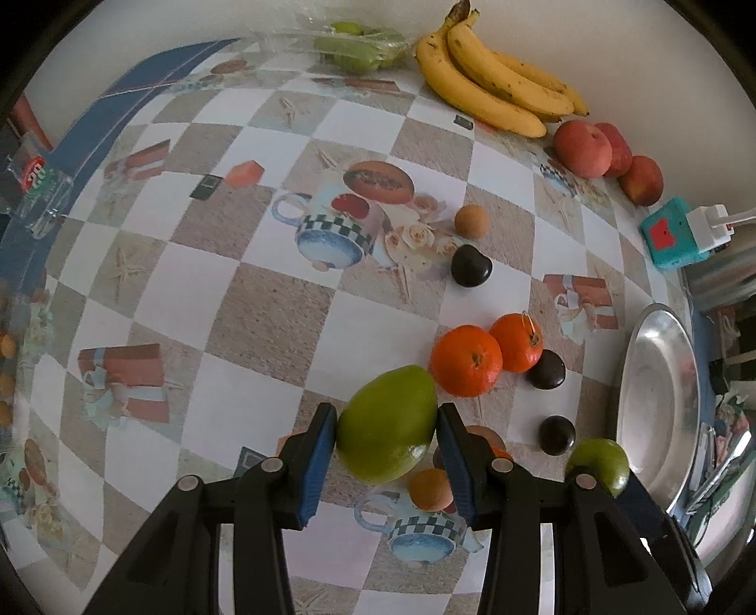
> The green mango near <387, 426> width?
4.7 cm
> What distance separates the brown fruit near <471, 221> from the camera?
18.2 cm
